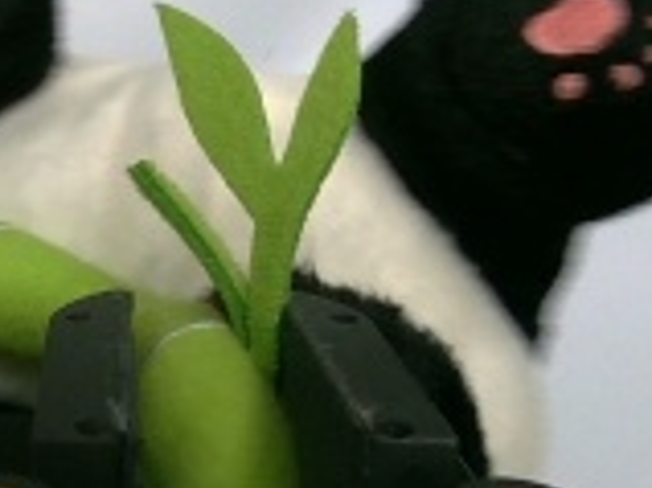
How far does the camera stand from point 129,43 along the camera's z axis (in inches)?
12.03

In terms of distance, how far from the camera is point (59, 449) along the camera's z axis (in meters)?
0.072

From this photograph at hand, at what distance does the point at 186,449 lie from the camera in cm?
9.4

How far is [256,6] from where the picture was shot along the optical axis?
328 millimetres

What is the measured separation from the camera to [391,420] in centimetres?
8.0

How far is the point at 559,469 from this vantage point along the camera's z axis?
0.255m

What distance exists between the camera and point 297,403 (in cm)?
9.7

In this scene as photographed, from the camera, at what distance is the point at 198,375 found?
4.09 inches
